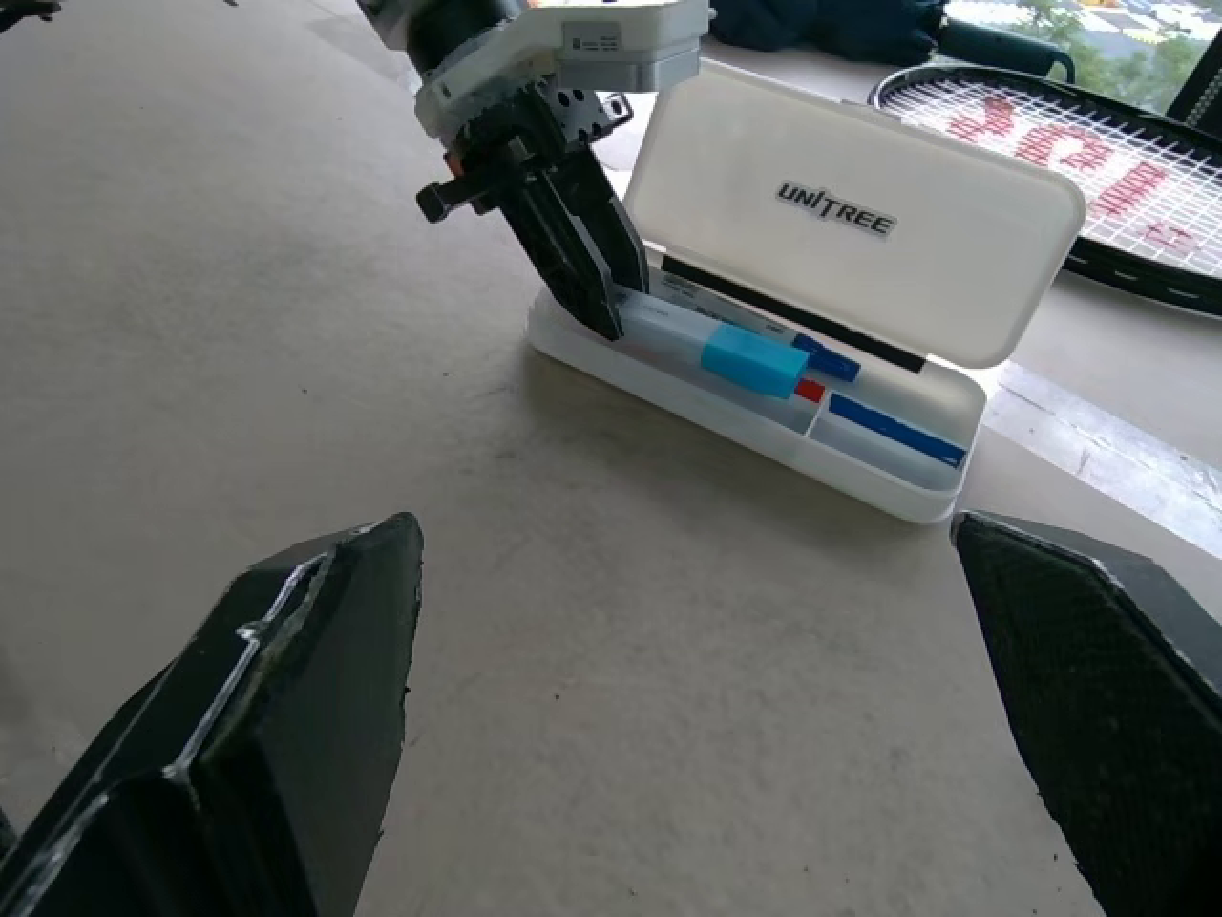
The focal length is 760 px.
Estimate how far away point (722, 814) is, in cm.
20.1
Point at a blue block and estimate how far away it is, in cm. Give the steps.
Pixel: (745, 358)
Endpoints: (707, 344), (799, 378)
Apparent size = √((799 − 707)² + (378 − 344)²) = 98 px
True size ≈ 3.8 cm
Distance = focal length × true size ÷ apparent size = 760 × 3.8 ÷ 98 = 29.5 cm
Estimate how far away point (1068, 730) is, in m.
0.076
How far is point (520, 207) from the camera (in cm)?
28.4
